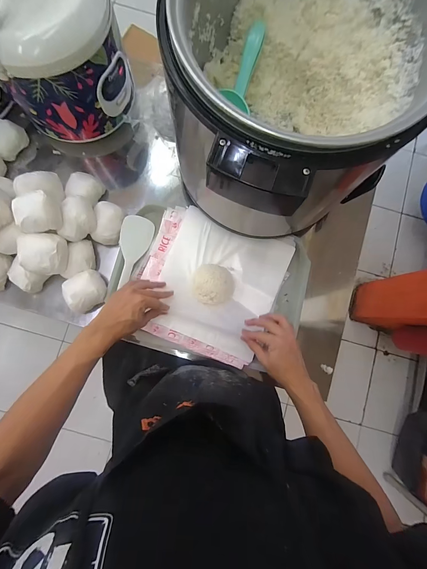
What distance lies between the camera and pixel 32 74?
0.433m

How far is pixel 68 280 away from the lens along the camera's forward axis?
0.539 meters

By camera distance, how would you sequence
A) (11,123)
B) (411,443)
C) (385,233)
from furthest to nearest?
(385,233), (411,443), (11,123)

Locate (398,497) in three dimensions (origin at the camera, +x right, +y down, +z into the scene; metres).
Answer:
(0.851, 0.980, 1.229)

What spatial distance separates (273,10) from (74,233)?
51.8 centimetres

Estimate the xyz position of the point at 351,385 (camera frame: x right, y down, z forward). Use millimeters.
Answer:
(718, 528, 1388)

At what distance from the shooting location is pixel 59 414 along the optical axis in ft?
1.246

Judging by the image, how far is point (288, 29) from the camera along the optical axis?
442 mm

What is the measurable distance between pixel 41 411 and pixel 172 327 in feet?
0.891

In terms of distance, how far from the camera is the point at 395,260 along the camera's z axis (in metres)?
1.589

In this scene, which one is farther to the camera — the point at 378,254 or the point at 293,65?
the point at 378,254

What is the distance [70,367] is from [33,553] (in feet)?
0.778

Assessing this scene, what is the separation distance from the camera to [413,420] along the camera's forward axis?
4.158 feet

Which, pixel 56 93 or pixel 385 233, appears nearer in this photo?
pixel 56 93

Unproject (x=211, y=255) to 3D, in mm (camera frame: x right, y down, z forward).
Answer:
(-3, -65, 594)

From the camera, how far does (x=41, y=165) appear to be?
63.9cm

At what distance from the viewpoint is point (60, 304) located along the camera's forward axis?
57.1 cm

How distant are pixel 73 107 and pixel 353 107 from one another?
1.642 feet

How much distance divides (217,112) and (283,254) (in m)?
0.354

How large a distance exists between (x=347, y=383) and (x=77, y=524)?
147.6cm

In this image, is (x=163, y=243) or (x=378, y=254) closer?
(x=163, y=243)

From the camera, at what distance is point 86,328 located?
427 millimetres

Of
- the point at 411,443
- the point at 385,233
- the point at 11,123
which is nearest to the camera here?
the point at 11,123
